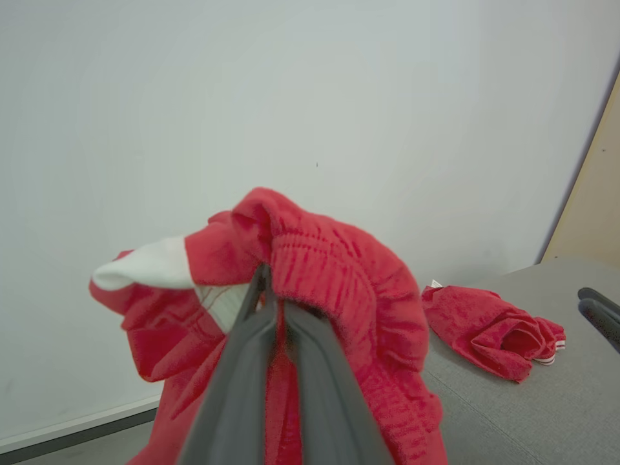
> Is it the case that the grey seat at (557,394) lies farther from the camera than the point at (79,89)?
yes
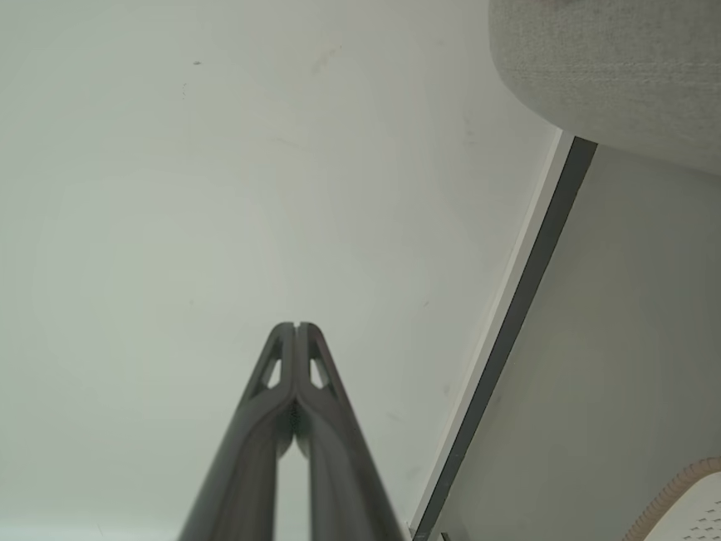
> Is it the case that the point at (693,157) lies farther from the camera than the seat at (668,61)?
yes
